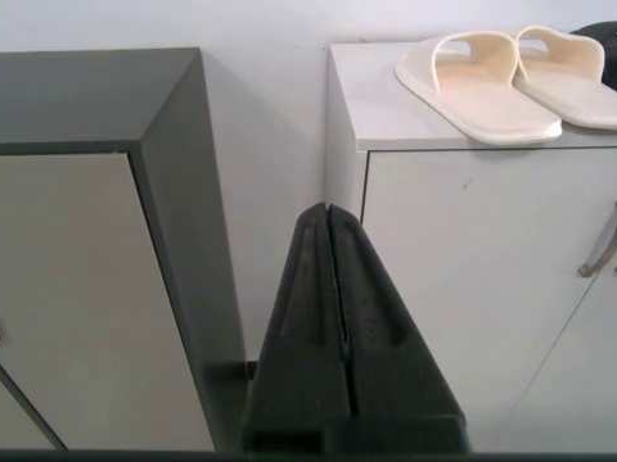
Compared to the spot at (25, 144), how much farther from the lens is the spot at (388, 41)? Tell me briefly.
0.157 meters more distance.

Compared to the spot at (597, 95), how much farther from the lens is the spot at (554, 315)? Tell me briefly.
0.083 meters more distance.

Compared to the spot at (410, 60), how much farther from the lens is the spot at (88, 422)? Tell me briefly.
0.162 meters more distance.

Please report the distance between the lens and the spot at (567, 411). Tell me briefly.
It's about 0.461 meters away.

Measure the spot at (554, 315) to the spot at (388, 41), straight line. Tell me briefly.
Around 0.291 meters.

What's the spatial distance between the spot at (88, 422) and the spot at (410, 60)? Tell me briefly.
I get 0.507 meters.

